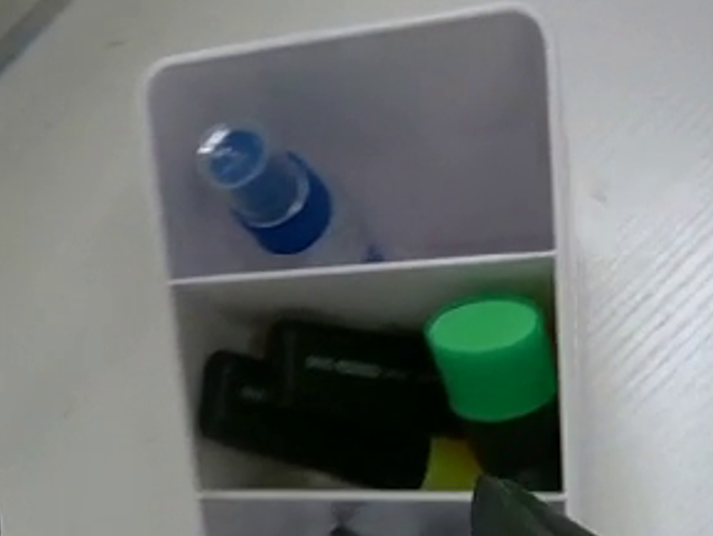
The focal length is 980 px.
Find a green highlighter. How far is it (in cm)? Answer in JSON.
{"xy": [489, 342], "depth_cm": 21.7}
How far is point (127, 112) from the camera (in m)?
0.400
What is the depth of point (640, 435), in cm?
30.2
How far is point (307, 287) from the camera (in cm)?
23.3
